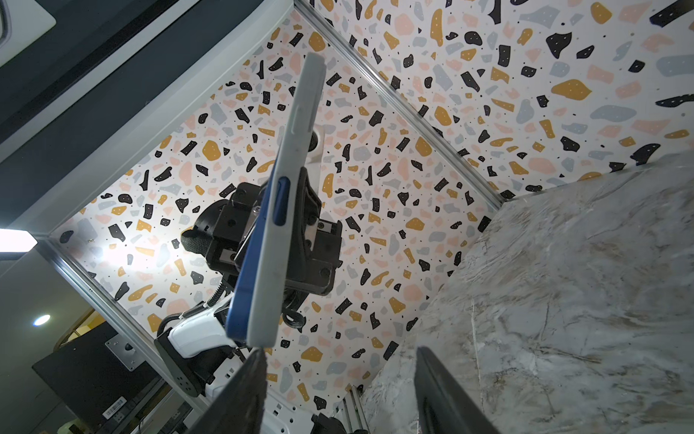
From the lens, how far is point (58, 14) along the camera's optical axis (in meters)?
1.503

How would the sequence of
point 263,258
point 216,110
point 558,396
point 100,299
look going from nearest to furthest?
point 263,258
point 558,396
point 100,299
point 216,110

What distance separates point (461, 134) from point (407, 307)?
1.734ft

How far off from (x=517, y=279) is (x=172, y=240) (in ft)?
2.957

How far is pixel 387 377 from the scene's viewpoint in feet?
2.140

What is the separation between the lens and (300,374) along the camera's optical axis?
0.744m

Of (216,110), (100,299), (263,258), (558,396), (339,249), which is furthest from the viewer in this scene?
(216,110)

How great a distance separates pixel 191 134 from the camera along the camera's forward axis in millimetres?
797

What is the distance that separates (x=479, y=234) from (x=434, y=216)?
0.164 metres

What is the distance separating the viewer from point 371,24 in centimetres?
73.5

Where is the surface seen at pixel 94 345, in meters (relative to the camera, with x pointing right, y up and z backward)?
(-0.732, -0.347, -0.712)

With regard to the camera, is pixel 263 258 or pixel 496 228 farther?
pixel 496 228

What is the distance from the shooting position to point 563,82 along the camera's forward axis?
20.20 inches

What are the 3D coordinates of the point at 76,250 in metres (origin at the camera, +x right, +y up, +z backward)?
(-0.768, -0.089, -0.695)

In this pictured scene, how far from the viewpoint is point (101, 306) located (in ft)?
2.173

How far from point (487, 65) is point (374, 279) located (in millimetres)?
604

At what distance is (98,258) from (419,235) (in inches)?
37.80

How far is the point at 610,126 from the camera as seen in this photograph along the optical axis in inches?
20.07

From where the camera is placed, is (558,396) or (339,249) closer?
(339,249)

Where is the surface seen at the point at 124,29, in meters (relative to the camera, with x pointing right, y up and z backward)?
(-1.364, 1.067, -1.508)

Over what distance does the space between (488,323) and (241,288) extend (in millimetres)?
550

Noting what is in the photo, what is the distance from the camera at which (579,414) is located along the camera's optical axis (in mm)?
299

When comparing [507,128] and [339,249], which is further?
[507,128]
